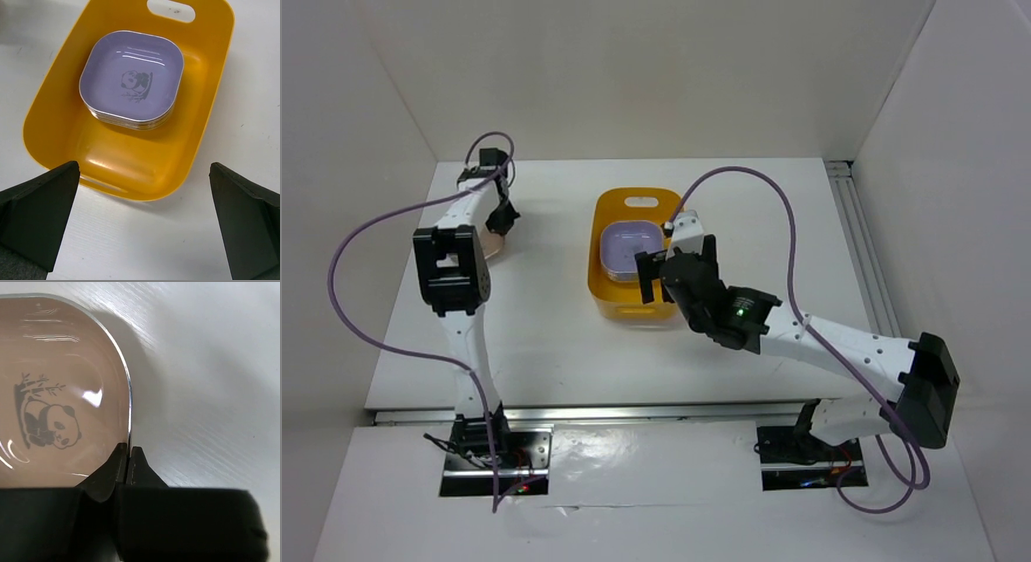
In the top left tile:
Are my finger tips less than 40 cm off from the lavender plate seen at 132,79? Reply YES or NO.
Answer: YES
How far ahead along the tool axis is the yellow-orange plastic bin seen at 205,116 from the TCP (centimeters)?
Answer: 11.9 cm
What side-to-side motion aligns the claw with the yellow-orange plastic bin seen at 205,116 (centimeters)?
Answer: 7.0 cm to the right
